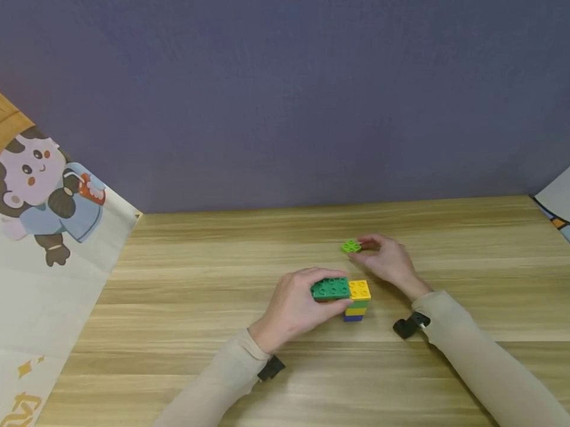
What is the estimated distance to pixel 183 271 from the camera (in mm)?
613

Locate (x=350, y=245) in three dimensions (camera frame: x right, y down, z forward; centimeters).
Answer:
(14.3, 7.8, 61.1)

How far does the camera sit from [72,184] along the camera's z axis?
55.8cm

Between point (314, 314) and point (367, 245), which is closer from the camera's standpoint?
point (314, 314)

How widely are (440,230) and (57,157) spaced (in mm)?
820

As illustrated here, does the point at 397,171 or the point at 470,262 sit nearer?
the point at 470,262

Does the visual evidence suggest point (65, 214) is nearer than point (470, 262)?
Yes

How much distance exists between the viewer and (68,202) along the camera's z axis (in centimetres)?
53.9

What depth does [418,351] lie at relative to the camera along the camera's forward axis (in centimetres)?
47.1

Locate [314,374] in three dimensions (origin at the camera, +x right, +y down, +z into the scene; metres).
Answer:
(0.049, 0.297, 0.461)

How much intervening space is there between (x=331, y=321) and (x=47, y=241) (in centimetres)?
54.4

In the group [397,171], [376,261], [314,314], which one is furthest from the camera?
[397,171]

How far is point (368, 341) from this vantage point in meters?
0.49

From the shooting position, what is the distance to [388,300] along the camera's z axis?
54.6 cm

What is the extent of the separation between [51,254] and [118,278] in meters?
0.16

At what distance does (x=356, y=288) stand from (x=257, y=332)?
0.17 m

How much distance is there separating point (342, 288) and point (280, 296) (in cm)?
9.3

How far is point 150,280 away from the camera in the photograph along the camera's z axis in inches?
23.78

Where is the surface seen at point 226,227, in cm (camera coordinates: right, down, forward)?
(-14.8, 4.0, 70.2)

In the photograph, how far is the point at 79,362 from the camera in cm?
50.4

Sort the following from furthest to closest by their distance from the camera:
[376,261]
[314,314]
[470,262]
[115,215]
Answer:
[115,215]
[470,262]
[376,261]
[314,314]

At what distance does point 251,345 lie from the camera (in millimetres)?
365

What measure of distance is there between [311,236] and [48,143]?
567 mm
